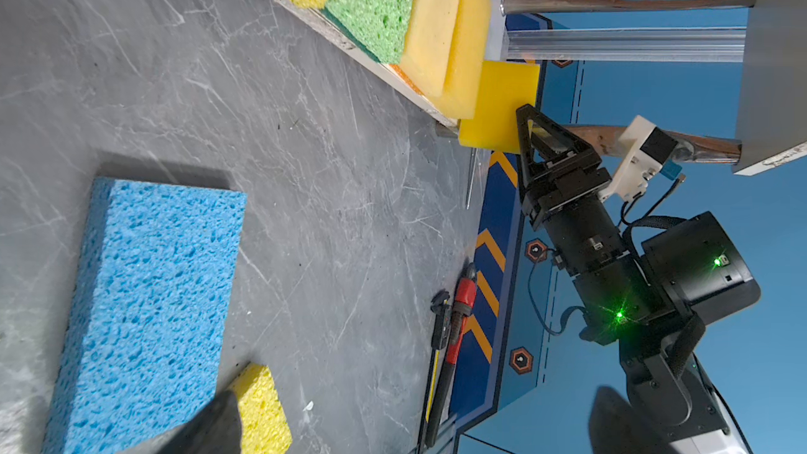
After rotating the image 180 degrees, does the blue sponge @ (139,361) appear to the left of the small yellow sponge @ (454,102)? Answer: No
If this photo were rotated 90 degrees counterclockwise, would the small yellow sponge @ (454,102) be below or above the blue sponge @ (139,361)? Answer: Above
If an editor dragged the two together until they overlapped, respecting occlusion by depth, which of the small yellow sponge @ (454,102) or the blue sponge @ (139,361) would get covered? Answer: The small yellow sponge
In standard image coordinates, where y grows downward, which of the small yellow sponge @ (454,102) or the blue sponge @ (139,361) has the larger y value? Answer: The blue sponge
